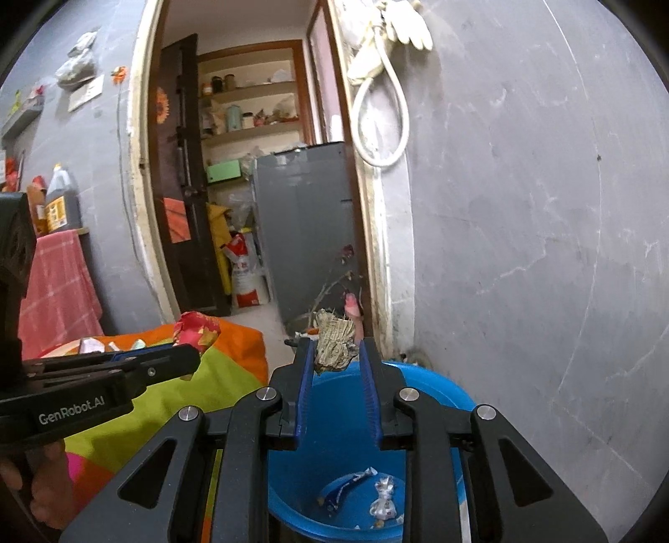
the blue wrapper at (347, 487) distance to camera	36.7cm.
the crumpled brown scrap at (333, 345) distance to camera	12.2cm.
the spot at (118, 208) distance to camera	55.6cm.
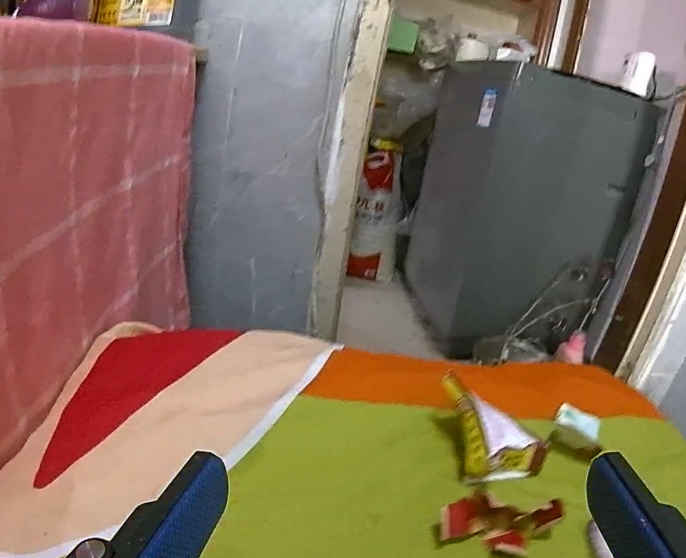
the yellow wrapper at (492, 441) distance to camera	23.3cm.
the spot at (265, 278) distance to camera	70.9cm.
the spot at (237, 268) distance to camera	69.8cm.
